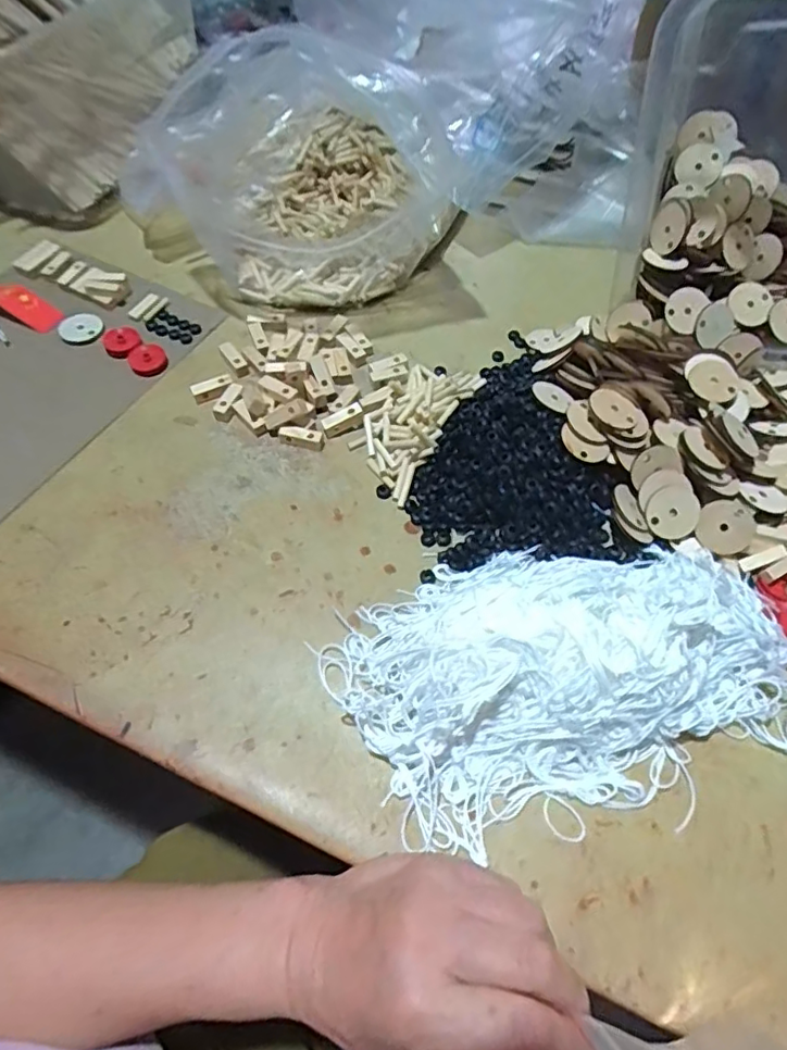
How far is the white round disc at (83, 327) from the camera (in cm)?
49.6
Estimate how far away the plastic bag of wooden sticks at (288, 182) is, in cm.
52.4
